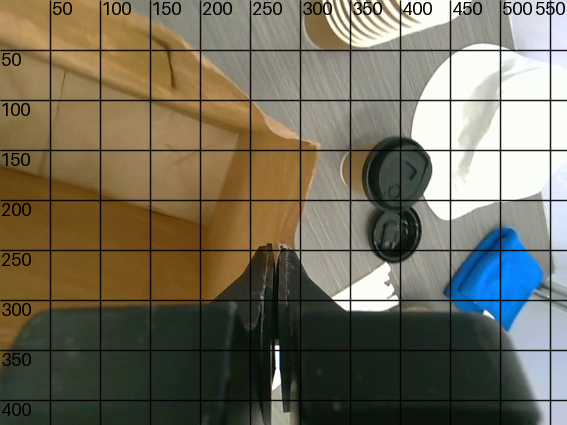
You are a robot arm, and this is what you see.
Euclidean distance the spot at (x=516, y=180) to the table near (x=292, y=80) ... 31.5 cm
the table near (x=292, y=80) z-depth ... 43.4 cm
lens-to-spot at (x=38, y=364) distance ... 3.1 cm
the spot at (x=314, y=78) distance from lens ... 44.3 cm
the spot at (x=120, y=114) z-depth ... 36.1 cm
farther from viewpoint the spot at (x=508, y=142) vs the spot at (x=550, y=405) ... the spot at (x=550, y=405)
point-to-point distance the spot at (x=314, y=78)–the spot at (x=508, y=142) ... 25.4 cm
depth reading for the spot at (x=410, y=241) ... 52.5 cm
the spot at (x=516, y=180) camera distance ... 44.4 cm
